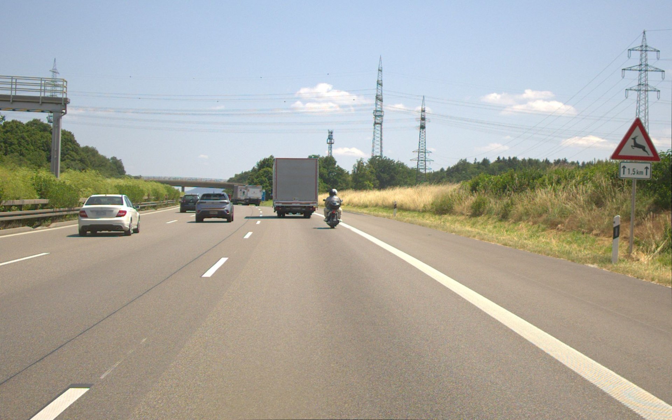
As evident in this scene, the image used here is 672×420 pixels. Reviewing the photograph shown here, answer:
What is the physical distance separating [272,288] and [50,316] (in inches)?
187

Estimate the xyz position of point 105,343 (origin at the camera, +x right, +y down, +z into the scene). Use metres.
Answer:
(-2.25, 1.35, 11.82)

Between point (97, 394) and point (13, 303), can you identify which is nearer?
point (97, 394)

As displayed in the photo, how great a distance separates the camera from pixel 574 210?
44077 millimetres

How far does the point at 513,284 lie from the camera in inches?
768

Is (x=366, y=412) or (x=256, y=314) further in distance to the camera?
(x=256, y=314)

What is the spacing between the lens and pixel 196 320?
13.9 meters

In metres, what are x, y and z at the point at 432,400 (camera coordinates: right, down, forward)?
(0.71, 1.41, 8.70)

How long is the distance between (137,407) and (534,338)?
209 inches

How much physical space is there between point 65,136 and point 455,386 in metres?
55.3

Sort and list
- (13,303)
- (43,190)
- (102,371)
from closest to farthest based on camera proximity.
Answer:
(102,371) → (13,303) → (43,190)

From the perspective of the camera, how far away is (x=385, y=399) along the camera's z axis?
8.74m

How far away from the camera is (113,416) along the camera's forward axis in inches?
313

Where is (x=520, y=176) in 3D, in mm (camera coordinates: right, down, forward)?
(9258, -1456, 59335)

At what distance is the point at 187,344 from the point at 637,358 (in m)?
4.30

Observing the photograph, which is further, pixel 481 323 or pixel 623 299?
pixel 623 299

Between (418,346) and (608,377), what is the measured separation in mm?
2377

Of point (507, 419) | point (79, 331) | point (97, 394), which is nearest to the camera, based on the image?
point (507, 419)

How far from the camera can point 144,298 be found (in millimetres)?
16626

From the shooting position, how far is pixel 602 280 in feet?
66.3

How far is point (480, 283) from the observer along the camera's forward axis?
64.4 feet

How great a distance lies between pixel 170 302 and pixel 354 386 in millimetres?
7305

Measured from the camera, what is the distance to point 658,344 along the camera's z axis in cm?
1190
